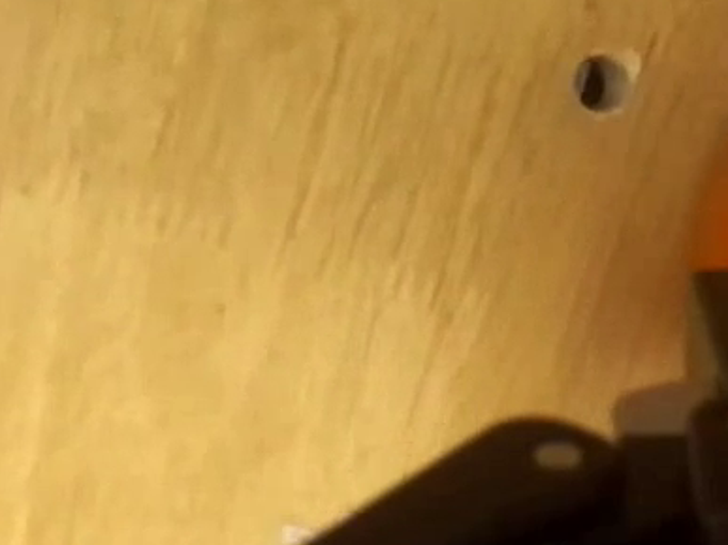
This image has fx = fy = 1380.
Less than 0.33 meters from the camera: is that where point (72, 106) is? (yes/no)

yes

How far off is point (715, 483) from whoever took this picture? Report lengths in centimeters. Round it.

11

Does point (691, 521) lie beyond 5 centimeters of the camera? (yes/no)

yes

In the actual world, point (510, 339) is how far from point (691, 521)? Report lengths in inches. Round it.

5

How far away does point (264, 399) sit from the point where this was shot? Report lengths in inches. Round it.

9

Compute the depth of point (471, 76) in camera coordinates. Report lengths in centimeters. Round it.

22

